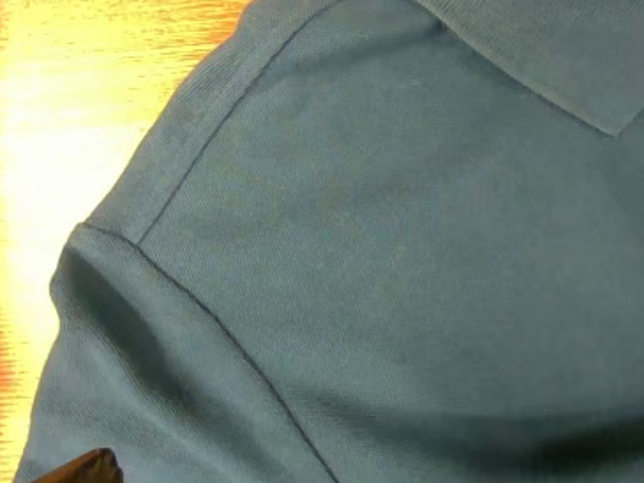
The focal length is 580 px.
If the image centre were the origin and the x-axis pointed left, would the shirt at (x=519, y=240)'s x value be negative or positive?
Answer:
negative
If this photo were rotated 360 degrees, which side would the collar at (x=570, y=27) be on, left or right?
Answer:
right
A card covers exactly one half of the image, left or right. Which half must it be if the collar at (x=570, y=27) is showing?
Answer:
left
